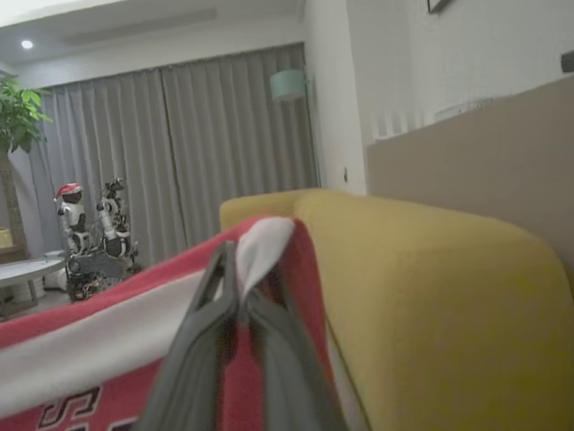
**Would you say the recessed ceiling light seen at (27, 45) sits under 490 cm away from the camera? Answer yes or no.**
yes

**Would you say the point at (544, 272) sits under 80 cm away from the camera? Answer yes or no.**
yes

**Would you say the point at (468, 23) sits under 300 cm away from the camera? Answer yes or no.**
yes

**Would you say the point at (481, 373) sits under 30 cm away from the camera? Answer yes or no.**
no

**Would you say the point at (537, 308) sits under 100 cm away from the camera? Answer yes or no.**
yes

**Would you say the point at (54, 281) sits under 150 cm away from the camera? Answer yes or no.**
no

